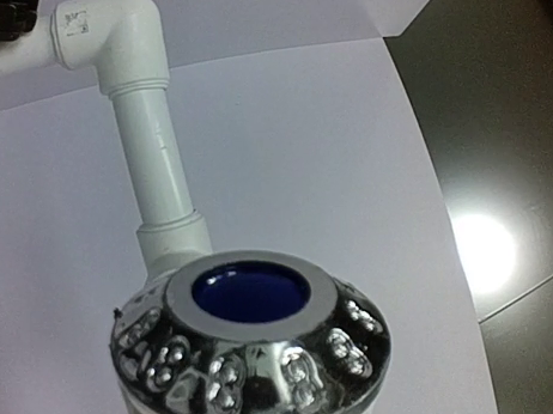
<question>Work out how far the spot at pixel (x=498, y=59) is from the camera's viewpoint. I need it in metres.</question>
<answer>1.019m</answer>
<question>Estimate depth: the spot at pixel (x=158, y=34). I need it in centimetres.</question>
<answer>17.4cm</answer>
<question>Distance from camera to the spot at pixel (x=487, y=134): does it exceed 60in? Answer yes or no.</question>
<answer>no</answer>
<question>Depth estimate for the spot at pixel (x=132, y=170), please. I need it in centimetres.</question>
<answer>18.2cm</answer>
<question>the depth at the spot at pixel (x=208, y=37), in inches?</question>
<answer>25.5in</answer>
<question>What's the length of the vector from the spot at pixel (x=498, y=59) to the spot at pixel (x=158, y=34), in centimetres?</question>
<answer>114.6cm</answer>
